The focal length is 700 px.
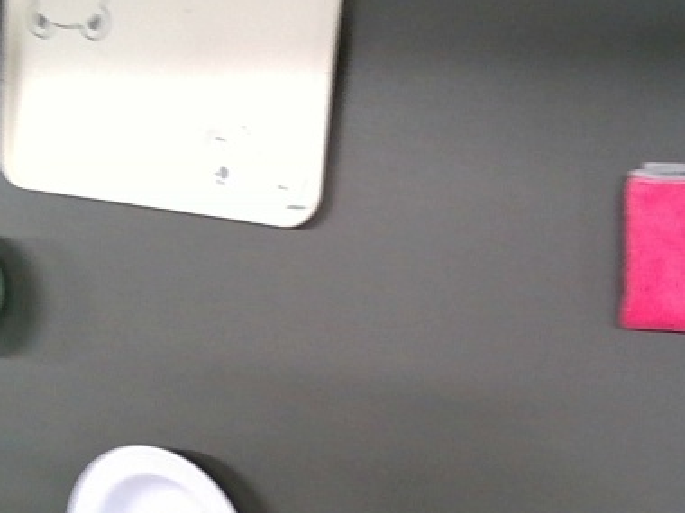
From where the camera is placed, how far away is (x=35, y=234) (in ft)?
2.542

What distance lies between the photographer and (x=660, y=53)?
0.500 metres

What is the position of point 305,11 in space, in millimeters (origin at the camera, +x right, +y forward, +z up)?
(-30, 623, 210)

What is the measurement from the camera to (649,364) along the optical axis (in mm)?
505

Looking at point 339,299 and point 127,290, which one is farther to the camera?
point 127,290

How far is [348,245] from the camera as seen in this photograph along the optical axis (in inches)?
24.12

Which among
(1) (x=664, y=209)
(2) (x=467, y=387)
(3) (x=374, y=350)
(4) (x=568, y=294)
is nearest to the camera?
(1) (x=664, y=209)

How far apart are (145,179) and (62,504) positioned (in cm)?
37.7

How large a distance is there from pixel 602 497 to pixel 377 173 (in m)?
0.323

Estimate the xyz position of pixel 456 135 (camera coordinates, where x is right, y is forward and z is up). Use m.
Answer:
(0.094, 0.568, 0.097)

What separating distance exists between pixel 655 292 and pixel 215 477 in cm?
44.8

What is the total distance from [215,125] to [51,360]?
324mm

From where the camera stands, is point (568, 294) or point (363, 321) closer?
point (568, 294)

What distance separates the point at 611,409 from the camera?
20.39 inches

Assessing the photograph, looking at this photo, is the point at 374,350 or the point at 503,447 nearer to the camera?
the point at 503,447

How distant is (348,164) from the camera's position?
2.004 feet

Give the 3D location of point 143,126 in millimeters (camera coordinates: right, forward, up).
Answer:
(-191, 704, 124)

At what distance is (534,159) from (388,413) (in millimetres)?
247

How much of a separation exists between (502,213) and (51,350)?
51.0 cm

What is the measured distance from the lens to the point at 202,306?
0.683 meters

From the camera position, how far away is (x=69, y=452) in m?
0.770

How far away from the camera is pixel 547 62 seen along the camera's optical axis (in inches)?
21.08

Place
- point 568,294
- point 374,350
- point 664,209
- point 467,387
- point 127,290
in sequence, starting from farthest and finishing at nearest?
point 127,290
point 374,350
point 467,387
point 568,294
point 664,209
